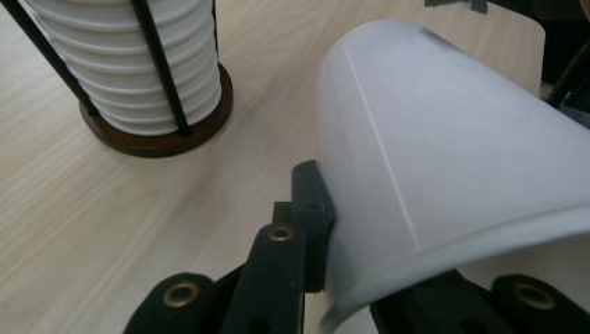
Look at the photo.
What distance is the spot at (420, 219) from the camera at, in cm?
In this image, the depth of the spot at (420, 219) is roughly 6.0 cm.
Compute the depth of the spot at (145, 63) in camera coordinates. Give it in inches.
The depth of the spot at (145, 63) is 6.1 in.
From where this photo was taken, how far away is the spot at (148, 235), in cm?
The estimated depth of the spot at (148, 235) from the camera is 18.1 cm.
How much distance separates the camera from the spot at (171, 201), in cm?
The spot at (171, 201) appears at a camera distance of 19.4 cm.
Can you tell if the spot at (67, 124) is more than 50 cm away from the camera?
no
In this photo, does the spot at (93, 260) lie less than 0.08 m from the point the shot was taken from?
no
